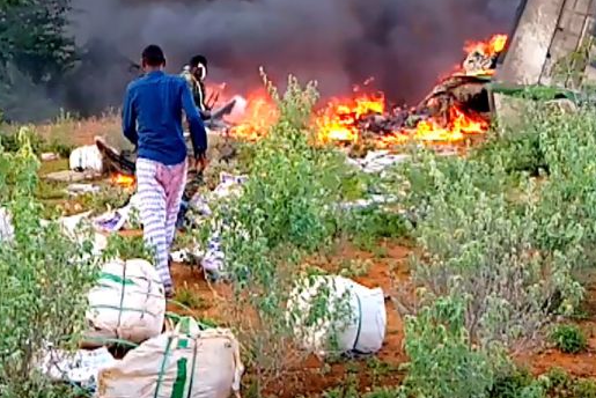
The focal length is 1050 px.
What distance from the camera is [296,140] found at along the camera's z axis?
5.50 m

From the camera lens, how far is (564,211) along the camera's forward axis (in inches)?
246

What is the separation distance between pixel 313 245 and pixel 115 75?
52.1 ft

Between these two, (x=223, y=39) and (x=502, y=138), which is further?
(x=223, y=39)

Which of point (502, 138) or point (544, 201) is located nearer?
point (544, 201)

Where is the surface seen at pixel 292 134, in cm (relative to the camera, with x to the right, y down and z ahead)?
(-3, -34, 556)

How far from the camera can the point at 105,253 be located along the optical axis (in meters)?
4.33

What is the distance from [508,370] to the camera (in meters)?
4.35

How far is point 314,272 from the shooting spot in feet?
15.9

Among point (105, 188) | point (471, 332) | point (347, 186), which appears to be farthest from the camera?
point (105, 188)

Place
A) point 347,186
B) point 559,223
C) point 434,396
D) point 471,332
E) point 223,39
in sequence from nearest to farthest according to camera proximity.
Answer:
point 434,396
point 471,332
point 559,223
point 347,186
point 223,39

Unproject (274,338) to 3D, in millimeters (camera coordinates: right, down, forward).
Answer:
(-106, 632, 4764)

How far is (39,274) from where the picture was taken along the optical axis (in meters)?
3.99

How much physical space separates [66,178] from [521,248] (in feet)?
24.3

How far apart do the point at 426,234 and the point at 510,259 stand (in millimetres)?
515

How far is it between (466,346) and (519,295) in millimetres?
1049

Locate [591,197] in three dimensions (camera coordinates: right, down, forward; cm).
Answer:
(166, -1, 599)

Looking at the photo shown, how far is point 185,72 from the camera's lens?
8013 millimetres

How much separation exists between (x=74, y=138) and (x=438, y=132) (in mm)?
5367

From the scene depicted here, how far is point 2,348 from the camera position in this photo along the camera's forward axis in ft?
12.0

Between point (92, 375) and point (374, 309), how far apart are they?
160 cm

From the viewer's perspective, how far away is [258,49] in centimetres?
1913

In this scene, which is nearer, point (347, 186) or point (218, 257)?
point (218, 257)
